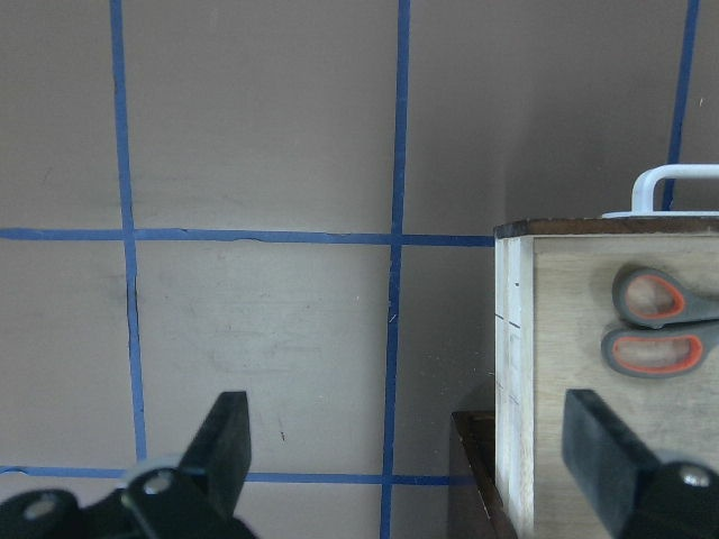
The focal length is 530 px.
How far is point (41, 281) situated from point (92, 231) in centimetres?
6.8

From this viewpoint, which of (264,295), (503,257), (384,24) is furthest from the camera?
(264,295)

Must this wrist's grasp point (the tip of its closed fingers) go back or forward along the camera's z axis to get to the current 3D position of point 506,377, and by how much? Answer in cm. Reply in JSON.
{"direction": "forward", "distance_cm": 19.9}

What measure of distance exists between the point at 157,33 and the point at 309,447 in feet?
1.296

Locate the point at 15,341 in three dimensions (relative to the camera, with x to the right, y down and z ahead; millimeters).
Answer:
(-329, 69, 486)

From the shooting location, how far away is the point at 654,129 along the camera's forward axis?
455 millimetres

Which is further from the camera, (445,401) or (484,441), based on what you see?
(445,401)

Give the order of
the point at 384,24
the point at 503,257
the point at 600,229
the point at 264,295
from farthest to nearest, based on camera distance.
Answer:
the point at 264,295 > the point at 384,24 > the point at 503,257 > the point at 600,229

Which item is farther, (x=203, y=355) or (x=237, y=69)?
(x=203, y=355)

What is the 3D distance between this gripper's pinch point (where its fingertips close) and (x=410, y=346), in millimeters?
333

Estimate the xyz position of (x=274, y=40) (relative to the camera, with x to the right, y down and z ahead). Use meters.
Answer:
(-0.079, -0.191, 0.441)

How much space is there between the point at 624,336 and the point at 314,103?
0.305 meters

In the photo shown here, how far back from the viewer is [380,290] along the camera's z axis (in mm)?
479

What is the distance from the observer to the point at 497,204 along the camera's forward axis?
46.6 cm

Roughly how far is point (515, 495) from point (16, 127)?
49.6 centimetres

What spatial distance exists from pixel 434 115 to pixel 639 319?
23.1 centimetres

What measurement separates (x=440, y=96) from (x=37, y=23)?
34.4cm

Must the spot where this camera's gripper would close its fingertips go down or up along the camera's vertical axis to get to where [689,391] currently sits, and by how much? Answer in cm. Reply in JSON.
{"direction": "down", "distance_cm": 5.0}

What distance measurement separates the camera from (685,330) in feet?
1.186

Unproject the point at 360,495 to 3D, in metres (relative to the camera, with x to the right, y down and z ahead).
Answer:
(-0.008, 0.224, 0.516)

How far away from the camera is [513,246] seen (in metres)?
0.334

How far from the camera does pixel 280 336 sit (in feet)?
1.597

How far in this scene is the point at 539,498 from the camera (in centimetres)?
37.6

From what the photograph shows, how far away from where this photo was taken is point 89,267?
0.474 m

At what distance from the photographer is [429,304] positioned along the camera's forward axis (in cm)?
48.2

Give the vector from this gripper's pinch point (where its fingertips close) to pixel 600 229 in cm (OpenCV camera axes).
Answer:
(12.3, -6.1, 14.5)

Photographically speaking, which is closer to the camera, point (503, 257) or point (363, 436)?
point (503, 257)
